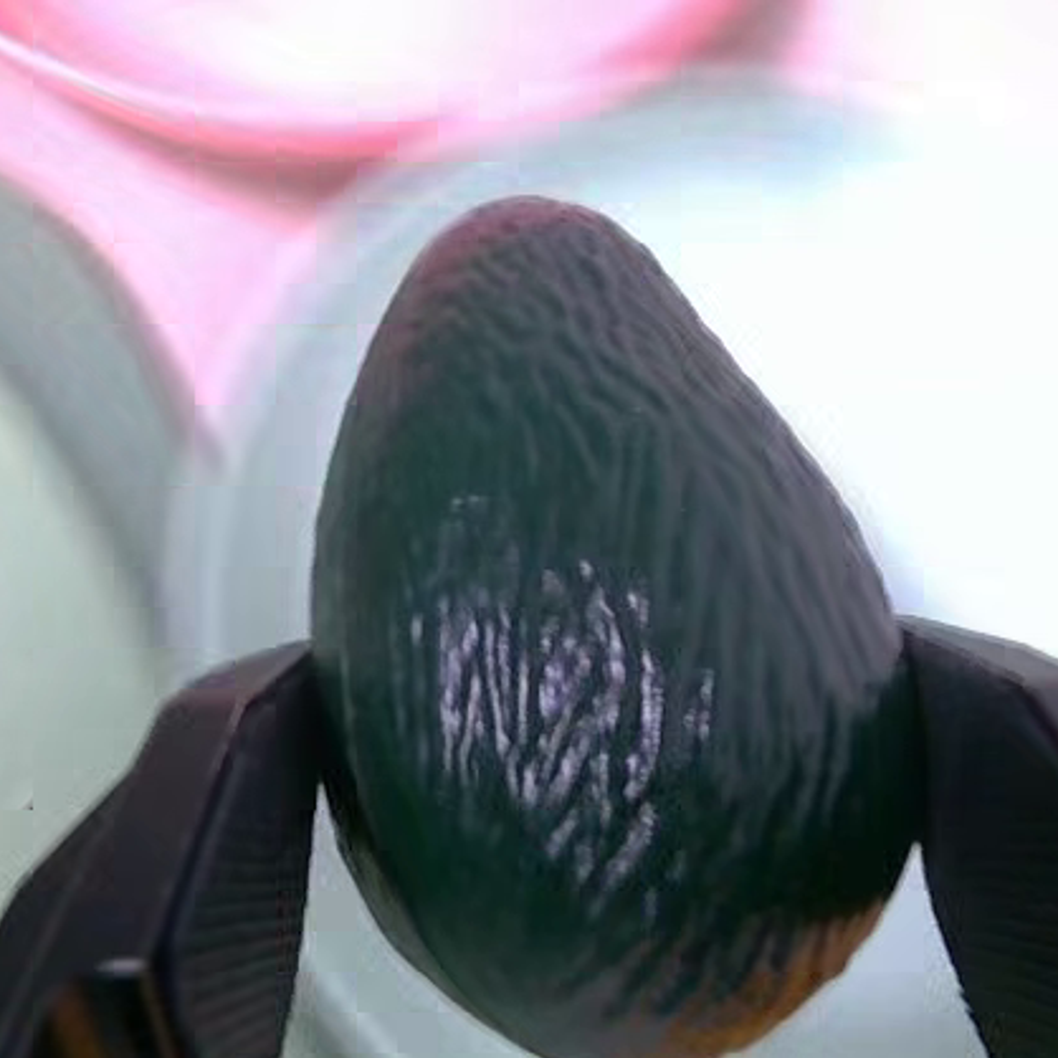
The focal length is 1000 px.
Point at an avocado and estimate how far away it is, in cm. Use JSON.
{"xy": [596, 634], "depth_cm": 7.6}
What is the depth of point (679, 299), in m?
0.10
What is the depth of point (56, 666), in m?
0.16
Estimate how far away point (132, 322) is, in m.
0.18
